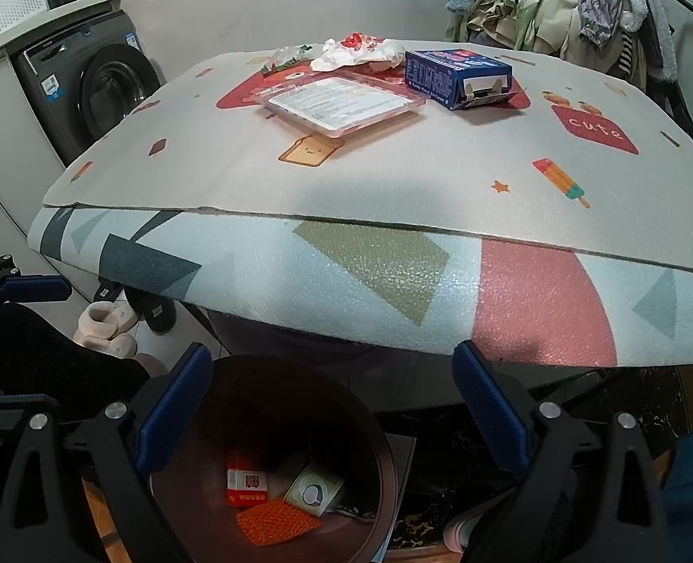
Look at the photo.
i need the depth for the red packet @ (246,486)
The range from the camera to the red packet @ (246,486) is 35.4 centimeters.
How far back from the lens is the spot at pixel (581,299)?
The spot at pixel (581,299) is at a depth of 12.6 centimeters.
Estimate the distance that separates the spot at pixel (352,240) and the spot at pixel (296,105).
Measured in 3D, the distance from the spot at pixel (352,240) to the spot at pixel (296,105) is 16.8 centimeters.
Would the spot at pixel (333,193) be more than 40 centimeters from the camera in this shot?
no
